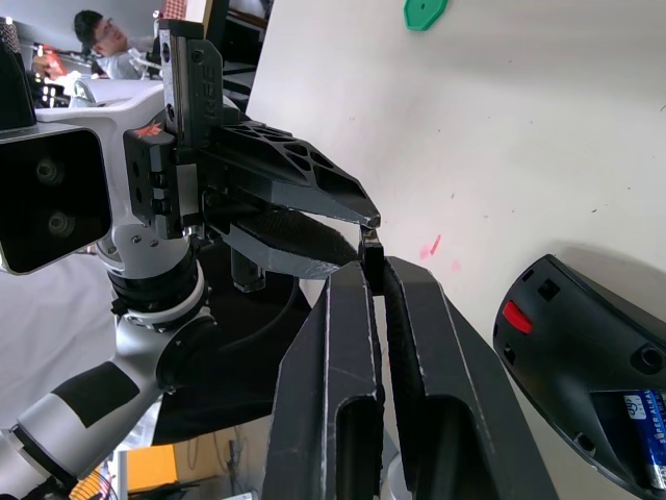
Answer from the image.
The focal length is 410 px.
In this photo, of the surface at (121, 215) and the surface at (616, 345), the more distant one is the surface at (121, 215).
Of the surface at (589, 184) and the surface at (37, 248), the shallower in depth is the surface at (37, 248).
The depth at the surface at (554, 103) is one hundred ninety-three millimetres.
Of the surface at (616, 307) and the surface at (534, 106), nearest the camera position is the surface at (616, 307).
The 3D distance between the surface at (554, 103) and the surface at (534, 106) comes to eleven millimetres.
